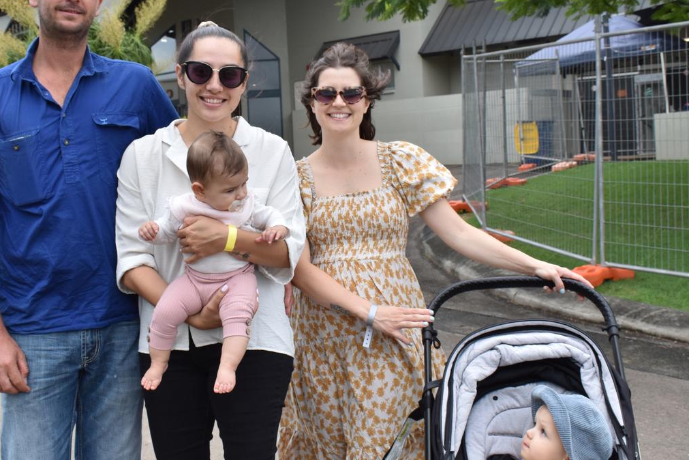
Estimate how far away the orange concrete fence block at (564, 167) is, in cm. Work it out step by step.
Edge pixels: (551, 168), (577, 163)
Real size ≈ 31.7 cm
Size in pixels = √((577 - 551)² + (168 - 163)²) = 26 px
Focal length ≈ 750 px
Distance = focal length · real size / size in pixels = 750 · 31.7 / 26 = 914.4 cm
